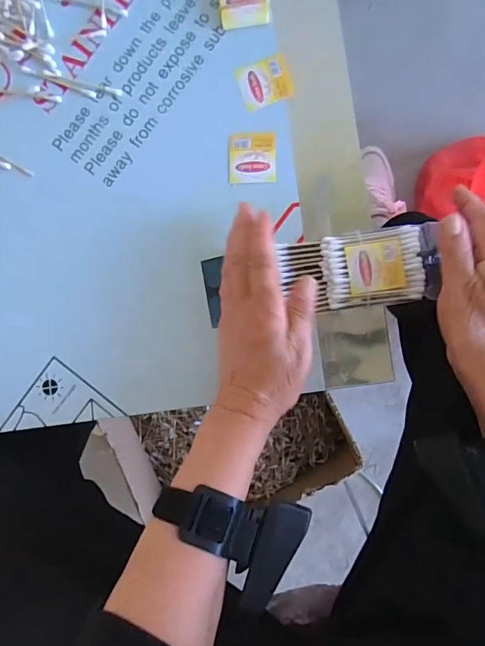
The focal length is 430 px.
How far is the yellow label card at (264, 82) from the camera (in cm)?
37.6
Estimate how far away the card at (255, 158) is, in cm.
37.3
